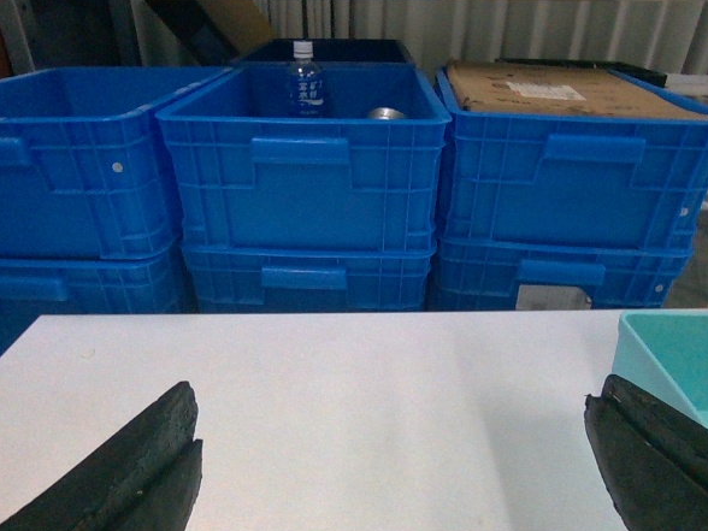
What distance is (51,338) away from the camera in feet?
1.745

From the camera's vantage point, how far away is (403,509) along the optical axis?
350 mm

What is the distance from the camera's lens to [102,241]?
55.1cm

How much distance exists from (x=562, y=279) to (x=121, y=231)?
53.4 centimetres

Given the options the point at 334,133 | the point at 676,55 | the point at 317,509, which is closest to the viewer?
the point at 317,509

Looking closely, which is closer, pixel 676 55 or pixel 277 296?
pixel 277 296

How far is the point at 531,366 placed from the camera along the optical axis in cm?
49.0

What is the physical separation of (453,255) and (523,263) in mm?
87

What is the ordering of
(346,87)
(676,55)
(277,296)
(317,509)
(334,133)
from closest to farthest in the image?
(317,509) → (334,133) → (277,296) → (346,87) → (676,55)

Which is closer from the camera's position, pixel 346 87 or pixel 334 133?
pixel 334 133

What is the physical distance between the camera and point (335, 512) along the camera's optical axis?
0.348 m

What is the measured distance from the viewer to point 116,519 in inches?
2.80

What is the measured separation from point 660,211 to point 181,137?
1.836 ft

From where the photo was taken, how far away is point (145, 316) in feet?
1.866

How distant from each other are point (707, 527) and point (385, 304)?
1.819 ft

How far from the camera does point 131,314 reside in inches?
23.01

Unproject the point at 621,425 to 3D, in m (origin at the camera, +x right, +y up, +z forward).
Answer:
(0.051, -0.031, 0.091)

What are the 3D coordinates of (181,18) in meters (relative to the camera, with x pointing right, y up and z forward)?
(-0.430, 0.616, 1.226)

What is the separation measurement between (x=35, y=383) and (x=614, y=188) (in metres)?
0.657

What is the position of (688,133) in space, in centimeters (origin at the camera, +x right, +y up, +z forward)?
(36.5, 14.5, 53.2)

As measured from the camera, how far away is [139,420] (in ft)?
0.279

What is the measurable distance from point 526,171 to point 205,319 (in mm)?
411
